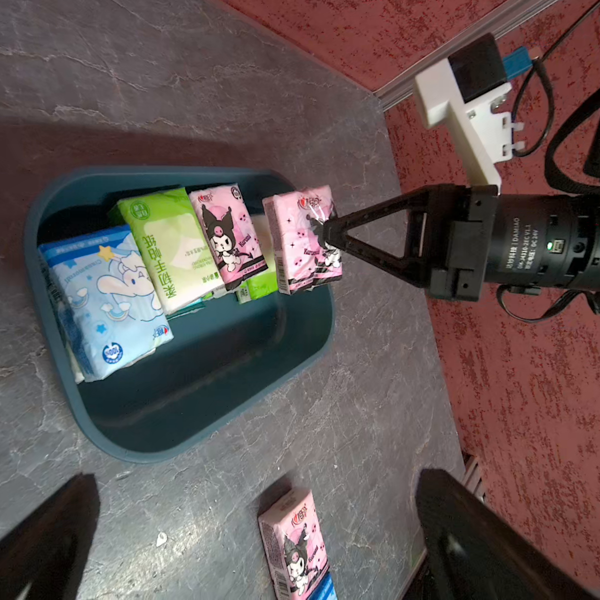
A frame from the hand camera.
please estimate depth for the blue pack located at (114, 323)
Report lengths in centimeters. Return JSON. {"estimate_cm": 18.8}
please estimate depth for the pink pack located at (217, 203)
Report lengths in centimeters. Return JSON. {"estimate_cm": 25.9}
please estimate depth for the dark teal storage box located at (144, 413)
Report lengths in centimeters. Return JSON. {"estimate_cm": 24.7}
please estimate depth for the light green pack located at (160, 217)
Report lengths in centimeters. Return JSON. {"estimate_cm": 22.4}
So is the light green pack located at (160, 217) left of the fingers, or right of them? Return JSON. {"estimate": "left"}
